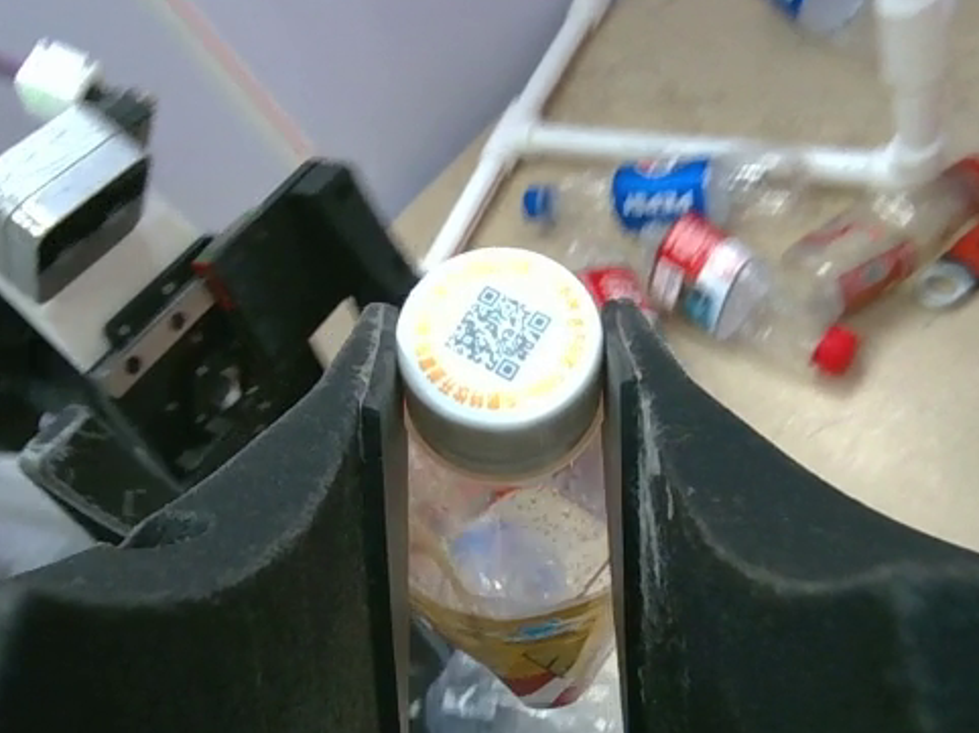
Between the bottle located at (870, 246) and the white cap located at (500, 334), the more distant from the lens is the bottle.
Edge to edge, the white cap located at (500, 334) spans three centimetres.
